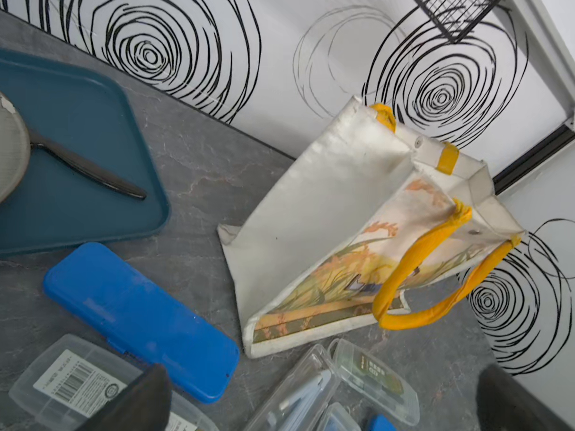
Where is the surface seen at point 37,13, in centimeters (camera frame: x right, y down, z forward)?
(-31.2, -24.2, 43.0)

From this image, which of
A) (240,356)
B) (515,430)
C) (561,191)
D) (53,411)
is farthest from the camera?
(561,191)

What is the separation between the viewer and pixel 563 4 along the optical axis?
0.449m

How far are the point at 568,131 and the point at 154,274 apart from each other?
83.4 cm

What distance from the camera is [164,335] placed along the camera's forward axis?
279mm

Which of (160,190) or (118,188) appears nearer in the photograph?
(118,188)

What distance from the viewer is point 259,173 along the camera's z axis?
50.1cm

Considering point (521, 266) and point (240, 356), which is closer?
point (240, 356)

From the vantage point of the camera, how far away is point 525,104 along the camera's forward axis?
0.594 metres

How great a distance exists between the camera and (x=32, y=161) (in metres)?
0.311

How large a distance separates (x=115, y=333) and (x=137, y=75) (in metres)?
0.376

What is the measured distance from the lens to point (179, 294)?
323 mm

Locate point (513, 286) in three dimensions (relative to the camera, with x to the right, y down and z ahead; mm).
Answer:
(513, 151, 671)

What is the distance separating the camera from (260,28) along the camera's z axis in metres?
0.469

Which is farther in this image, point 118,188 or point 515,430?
point 118,188

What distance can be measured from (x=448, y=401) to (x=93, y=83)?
2.037ft

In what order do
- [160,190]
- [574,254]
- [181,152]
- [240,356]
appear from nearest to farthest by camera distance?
[240,356] → [160,190] → [181,152] → [574,254]

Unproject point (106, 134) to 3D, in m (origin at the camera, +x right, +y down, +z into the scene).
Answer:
(-0.196, -0.086, 0.373)

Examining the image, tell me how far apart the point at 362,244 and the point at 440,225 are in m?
0.072

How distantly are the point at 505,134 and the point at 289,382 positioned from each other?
0.666m

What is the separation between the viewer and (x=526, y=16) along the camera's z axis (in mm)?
440

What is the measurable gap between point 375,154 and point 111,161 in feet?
0.903

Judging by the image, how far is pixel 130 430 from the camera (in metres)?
0.083
